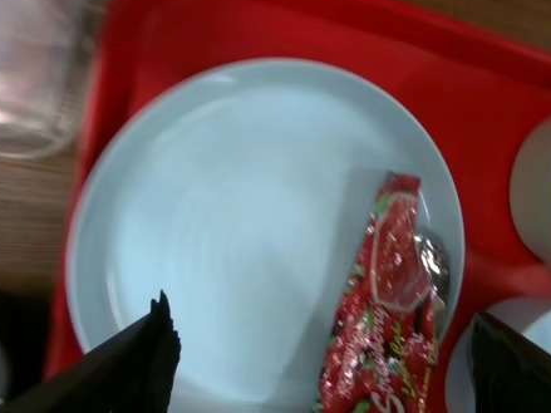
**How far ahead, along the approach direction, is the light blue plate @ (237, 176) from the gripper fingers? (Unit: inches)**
roughly 4.3 in

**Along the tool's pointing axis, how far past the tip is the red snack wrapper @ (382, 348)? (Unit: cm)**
roughly 7.9 cm

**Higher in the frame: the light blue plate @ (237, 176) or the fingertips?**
the light blue plate @ (237, 176)

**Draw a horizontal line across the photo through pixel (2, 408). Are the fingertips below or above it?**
above

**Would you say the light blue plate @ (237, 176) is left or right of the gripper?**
left

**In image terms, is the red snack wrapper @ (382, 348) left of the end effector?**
no

